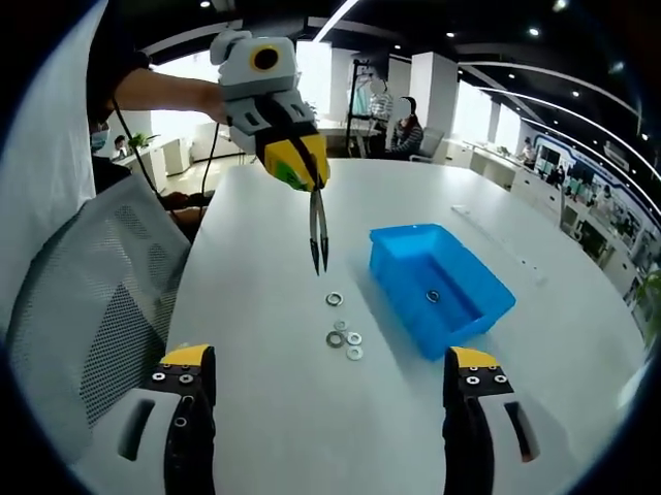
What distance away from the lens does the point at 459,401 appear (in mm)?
79

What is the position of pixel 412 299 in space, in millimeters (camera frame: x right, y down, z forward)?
(78, 46, 198)

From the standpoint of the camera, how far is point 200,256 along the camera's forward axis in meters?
0.286

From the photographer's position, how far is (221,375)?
0.511 feet

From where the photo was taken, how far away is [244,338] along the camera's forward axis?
0.191 metres

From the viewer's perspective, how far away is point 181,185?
8.652ft

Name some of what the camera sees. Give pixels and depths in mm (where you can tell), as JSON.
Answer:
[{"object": "container", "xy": [485, 299], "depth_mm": 213}, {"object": "washers", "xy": [346, 338], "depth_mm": 202}, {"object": "mesh chair", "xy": [94, 310]}, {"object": "tweezers", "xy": [314, 218], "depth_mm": 170}]

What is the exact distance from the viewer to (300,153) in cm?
16.0

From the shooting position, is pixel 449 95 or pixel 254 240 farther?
pixel 449 95

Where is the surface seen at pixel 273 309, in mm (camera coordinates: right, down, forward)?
(-63, 62, 224)

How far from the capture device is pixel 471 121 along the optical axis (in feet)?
11.889

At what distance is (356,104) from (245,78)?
190.0 cm

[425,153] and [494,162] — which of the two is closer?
[425,153]

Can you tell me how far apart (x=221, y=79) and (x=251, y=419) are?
0.295 metres

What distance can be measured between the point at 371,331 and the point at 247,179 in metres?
0.526

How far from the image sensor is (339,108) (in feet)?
11.552

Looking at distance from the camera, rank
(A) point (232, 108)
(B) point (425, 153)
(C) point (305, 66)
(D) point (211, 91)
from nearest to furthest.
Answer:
(A) point (232, 108) < (D) point (211, 91) < (B) point (425, 153) < (C) point (305, 66)

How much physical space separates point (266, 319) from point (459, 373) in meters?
0.184
